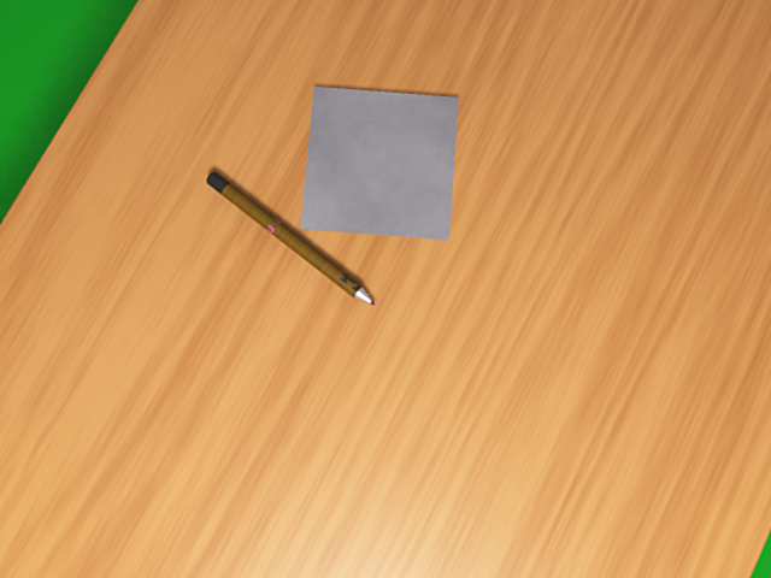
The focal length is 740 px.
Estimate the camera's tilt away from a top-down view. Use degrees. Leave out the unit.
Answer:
8
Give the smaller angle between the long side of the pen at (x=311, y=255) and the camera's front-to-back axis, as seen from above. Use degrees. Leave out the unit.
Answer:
52
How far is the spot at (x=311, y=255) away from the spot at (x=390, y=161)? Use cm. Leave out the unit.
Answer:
9
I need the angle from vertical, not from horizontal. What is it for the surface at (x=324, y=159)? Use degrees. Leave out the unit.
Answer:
90
